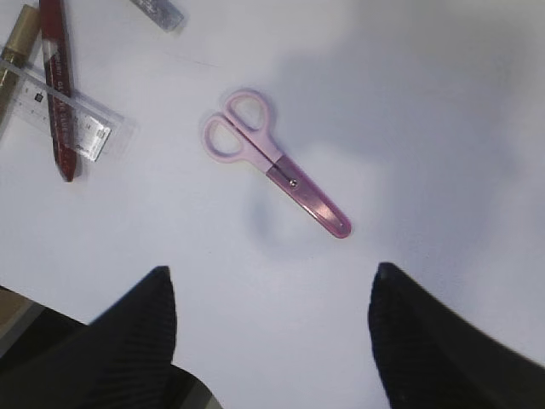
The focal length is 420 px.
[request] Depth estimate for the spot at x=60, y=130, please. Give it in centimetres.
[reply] Approximately 28.7 cm.
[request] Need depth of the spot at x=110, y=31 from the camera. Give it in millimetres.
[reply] Maybe 291 mm.
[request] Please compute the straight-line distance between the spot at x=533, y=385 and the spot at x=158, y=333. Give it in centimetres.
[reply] The distance is about 7.8 cm.
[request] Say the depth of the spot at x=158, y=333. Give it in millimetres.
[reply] 103 mm or so.
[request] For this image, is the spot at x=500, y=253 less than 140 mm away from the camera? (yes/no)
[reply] no
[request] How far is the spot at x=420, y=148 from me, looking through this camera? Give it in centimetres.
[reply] Around 27.3 cm.
